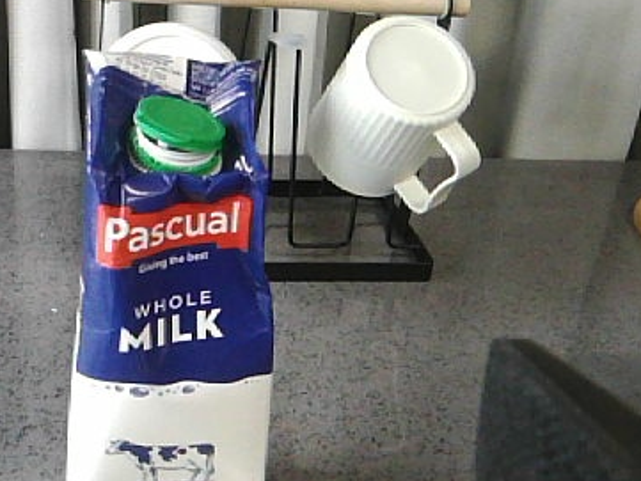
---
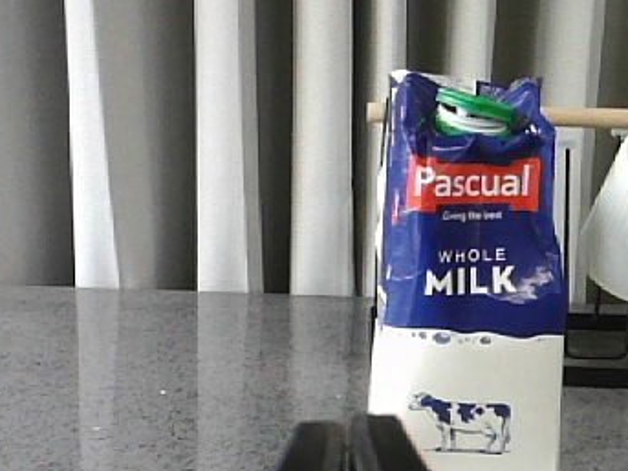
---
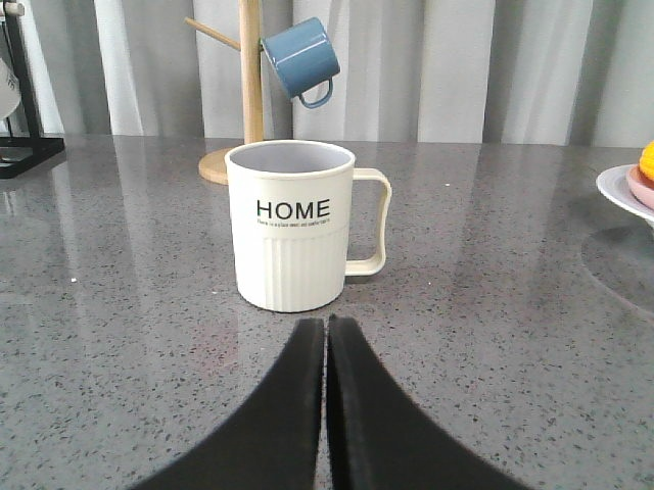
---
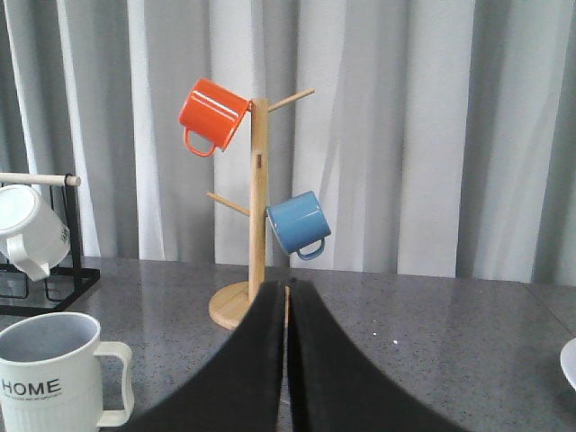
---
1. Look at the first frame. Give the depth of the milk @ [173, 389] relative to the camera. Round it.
Roughly 0.30 meters.
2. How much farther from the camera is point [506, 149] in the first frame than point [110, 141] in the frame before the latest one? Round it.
0.11 meters.
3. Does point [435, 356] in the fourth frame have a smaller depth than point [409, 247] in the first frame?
Yep.
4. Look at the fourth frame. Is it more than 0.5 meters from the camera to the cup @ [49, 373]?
Nope.
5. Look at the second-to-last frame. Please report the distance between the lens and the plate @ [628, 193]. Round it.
Roughly 0.45 meters.
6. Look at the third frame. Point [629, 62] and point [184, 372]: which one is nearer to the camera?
Point [184, 372].
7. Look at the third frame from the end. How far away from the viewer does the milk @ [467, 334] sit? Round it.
Roughly 0.33 meters.
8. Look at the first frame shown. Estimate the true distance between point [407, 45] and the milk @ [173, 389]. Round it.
Roughly 0.29 meters.
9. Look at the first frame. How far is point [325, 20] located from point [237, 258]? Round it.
Roughly 0.46 meters.
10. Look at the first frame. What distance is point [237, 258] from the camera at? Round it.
Roughly 0.29 meters.
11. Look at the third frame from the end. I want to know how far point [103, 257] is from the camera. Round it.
Roughly 0.79 meters.
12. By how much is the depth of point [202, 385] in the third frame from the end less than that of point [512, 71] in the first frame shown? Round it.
0.22 meters.
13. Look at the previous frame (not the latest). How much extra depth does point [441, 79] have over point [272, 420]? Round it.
Roughly 0.63 meters.
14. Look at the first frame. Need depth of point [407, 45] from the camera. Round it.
Roughly 0.51 meters.
